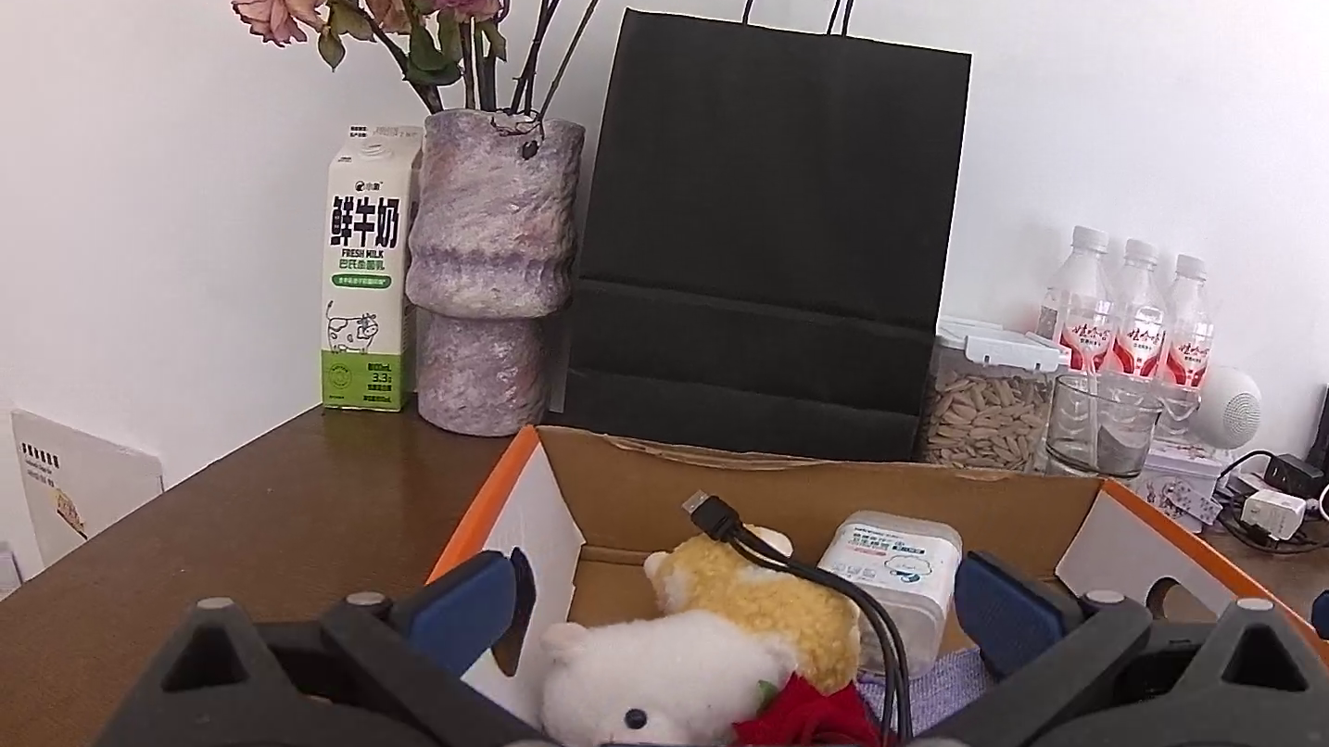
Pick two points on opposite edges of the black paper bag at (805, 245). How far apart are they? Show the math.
Real size ≈ 25.0 cm
Endpoints: (589, 214), (943, 266)
Size in pixels = sqrt((943 - 589)^2 + (266 - 214)^2) = 358 px
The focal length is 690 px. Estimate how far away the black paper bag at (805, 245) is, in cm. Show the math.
Distance from the camera = focal length * real size / size in pixels = 690 * 25.0 / 358 = 48.2 cm
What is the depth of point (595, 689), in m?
0.199
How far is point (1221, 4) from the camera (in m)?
0.506
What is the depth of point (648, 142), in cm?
45.7
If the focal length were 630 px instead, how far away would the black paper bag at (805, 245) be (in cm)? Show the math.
Distance from the camera = focal length * real size / size in pixels = 630 * 25.0 / 358 = 44.0 cm
